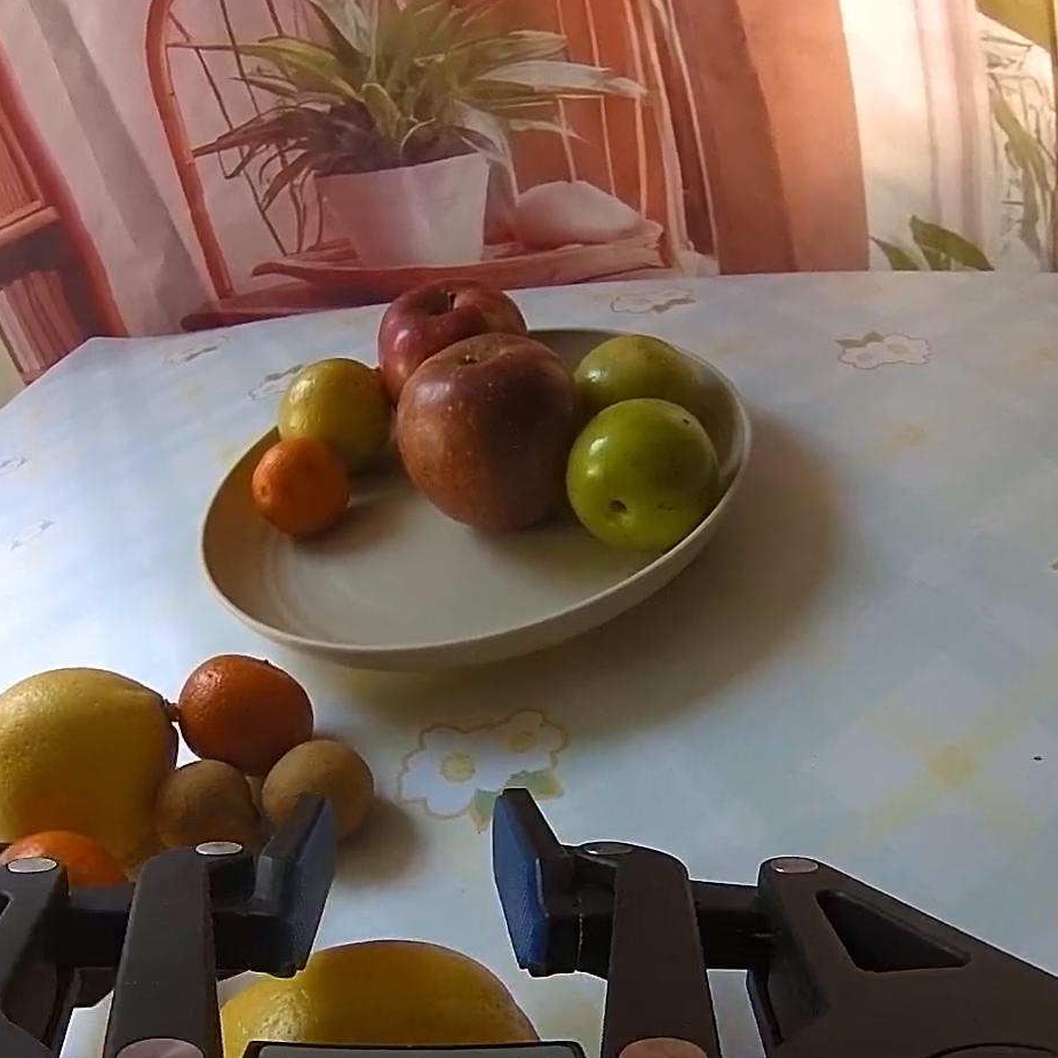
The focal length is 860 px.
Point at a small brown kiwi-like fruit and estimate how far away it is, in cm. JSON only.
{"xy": [323, 768], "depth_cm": 20.8}
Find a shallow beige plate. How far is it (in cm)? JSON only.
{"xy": [405, 591], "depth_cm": 28.0}
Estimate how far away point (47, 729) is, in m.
0.20
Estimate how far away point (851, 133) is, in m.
0.43
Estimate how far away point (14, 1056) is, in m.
0.05
